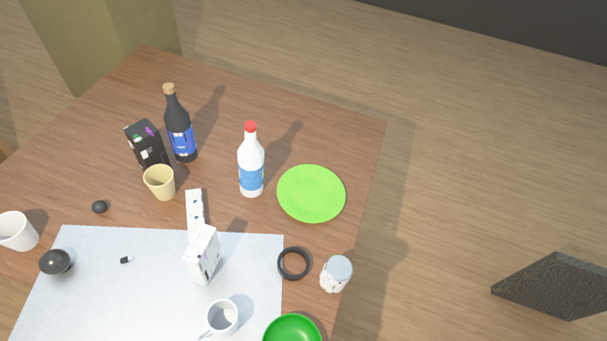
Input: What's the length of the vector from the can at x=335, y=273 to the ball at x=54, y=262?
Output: 70.8cm
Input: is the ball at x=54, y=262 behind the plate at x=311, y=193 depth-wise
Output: no
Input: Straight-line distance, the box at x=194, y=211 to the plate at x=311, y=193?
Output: 37.3cm
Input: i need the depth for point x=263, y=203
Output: 107.0cm
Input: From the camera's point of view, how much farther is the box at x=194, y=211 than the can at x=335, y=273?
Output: 13.6cm
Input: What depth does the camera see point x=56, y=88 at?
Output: 208.0cm
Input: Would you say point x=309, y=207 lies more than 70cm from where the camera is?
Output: yes
